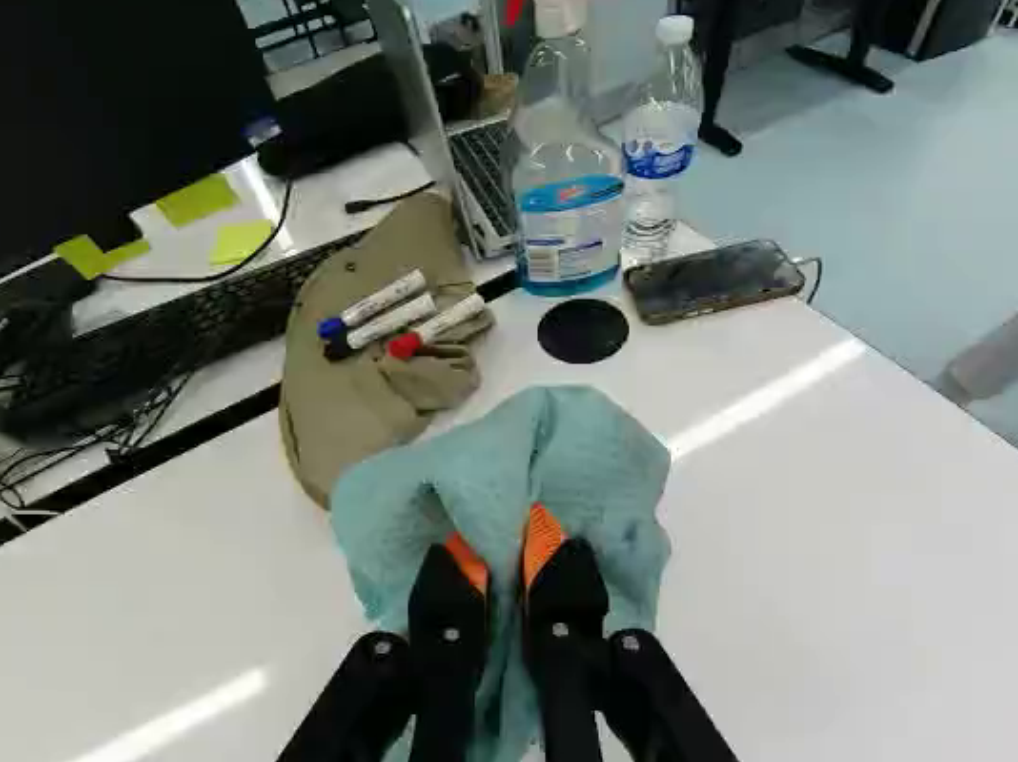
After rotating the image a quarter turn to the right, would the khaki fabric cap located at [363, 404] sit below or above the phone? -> above
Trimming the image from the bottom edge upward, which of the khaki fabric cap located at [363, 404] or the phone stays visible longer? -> the phone
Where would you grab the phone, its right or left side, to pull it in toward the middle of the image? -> left
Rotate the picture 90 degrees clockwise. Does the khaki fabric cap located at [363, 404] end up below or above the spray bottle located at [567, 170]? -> above
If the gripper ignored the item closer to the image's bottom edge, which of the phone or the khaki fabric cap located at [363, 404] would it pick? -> the phone
